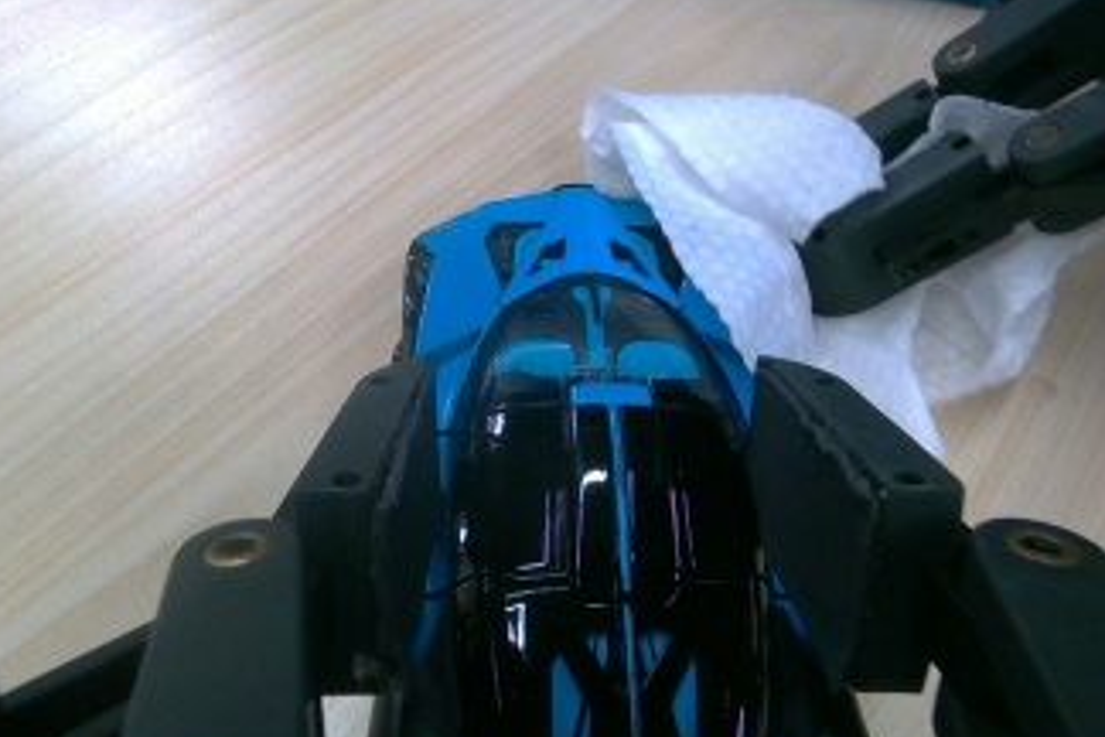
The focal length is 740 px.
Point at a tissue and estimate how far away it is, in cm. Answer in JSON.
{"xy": [745, 162], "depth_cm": 13.2}
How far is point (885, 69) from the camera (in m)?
0.208
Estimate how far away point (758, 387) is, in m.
0.092
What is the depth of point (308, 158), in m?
0.178
